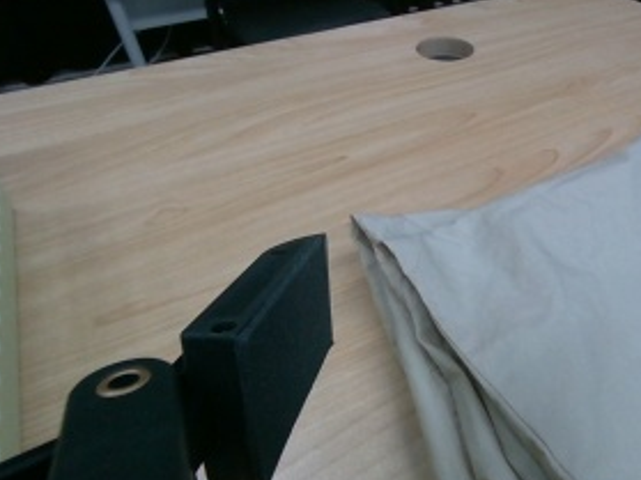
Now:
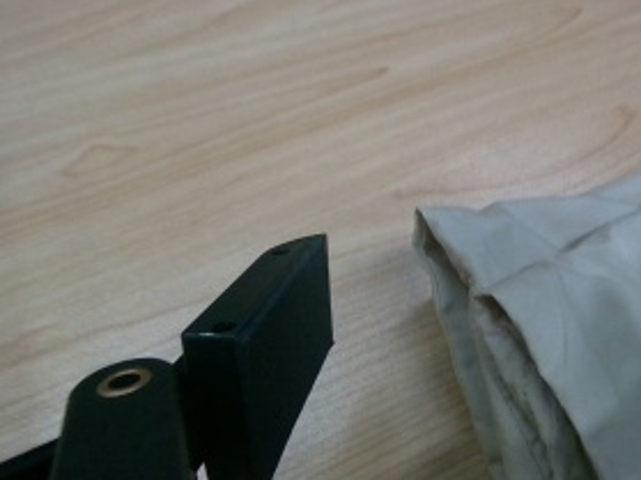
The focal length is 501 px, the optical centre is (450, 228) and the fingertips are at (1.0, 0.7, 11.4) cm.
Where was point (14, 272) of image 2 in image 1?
[120, 274]
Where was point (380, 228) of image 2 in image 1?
[337, 242]
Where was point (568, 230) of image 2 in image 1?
[435, 221]
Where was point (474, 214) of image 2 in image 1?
[384, 216]
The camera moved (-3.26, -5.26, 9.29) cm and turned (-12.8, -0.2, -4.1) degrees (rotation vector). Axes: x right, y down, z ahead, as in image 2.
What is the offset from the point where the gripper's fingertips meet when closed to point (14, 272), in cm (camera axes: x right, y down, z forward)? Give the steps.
In image 1: (120, 274)
Lens distortion: small
Corrected for the turn = (120, 274) rotated by (12.8, 0.2, 4.1) degrees = (121, 138)
Disparity in y = 138 - 272 = -134 px
Pixels from centre = 138 - 228 = -90 px
Depth = (focal length * move down - pixels from centre * move ahead) / disparity = (501 * (-5.26) - (-90) * 9.29) / (-134) = (-2635.26 - (-836.1)) / (-134) = -1799.16 / (-134) = 13.4 cm
Right of the camera = (x - centre x) * depth / focal length = (14 - 450) * 13.4 / 501 = -11.7 cm
Down from the camera = (y - centre y) * depth / focal length = (272 - 228) * 13.4 / 501 = 1.2 cm
From the fingertips = (right, down, depth) - fingertips = (-11.7, 1.2, 13.4) - (1.0, 0.7, 11.4) = (-12.7, 0.5, 2.0) cm
Between the fingers? no
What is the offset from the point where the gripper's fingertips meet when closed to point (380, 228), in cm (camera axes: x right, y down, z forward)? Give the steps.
In image 1: (337, 242)
Lens distortion: small
Corrected for the turn = (337, 242) rotated by (12.8, 0.2, 4.1) degrees = (340, 121)
Disparity in y = 121 - 228 = -107 px
Pixels from centre = 121 - 228 = -107 px
Depth = (focal length * move down - pixels from centre * move ahead) / disparity = (501 * (-5.26) - (-107) * 9.29) / (-107) = (-2635.26 - (-994.03)) / (-107) = -1641.23 / (-107) = 15.3 cm
Right of the camera = (x - centre x) * depth / focal length = (380 - 450) * 15.3 / 501 = -2.1 cm
Down from the camera = (y - centre y) * depth / focal length = (228 - 228) * 15.3 / 501 = 0.0 cm
From the fingertips = (right, down, depth) - fingertips = (-2.1, 0.0, 15.3) - (1.0, 0.7, 11.4) = (-3.1, -0.7, 3.9) cm
Between the fingers? no
